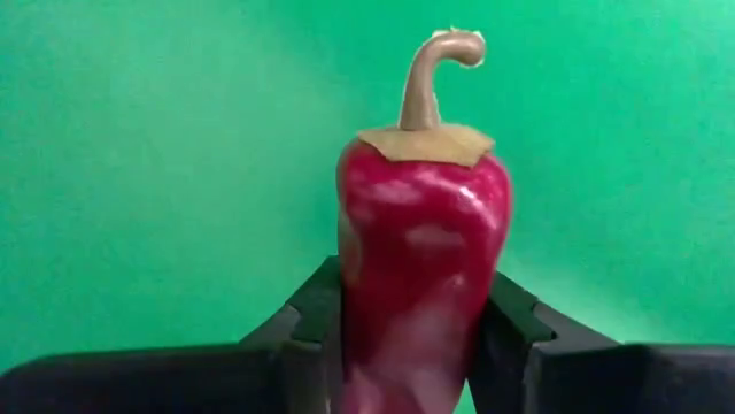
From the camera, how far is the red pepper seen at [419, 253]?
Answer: Roughly 0.071 m
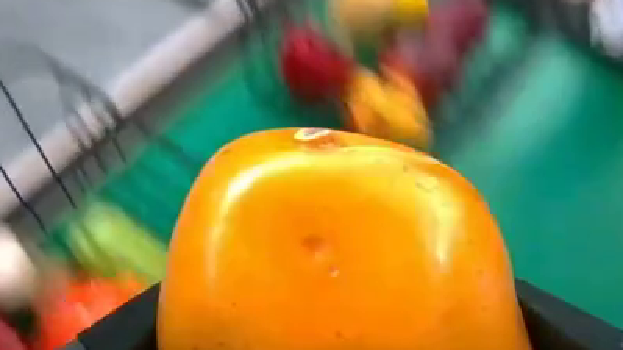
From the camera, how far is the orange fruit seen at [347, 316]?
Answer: Roughly 0.066 m
